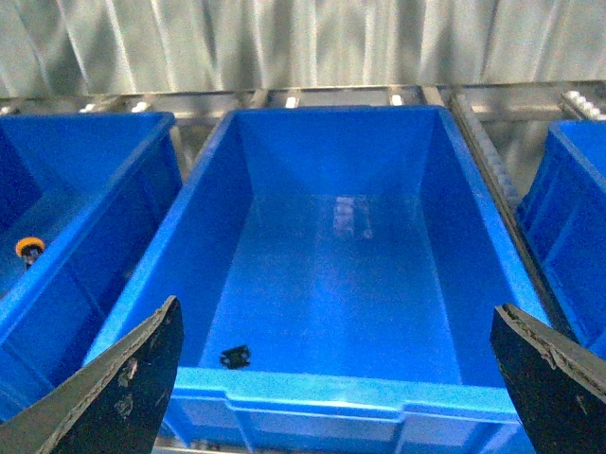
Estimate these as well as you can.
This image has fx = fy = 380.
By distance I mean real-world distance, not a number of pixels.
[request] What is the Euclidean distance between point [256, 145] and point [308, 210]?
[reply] 15.4 cm
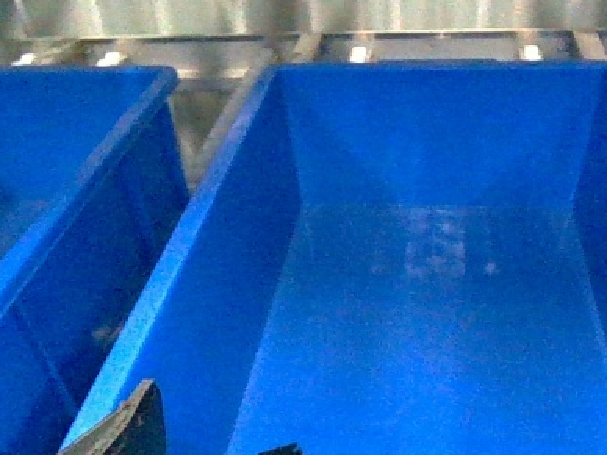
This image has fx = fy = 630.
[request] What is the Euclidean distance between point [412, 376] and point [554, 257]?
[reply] 23.0 cm
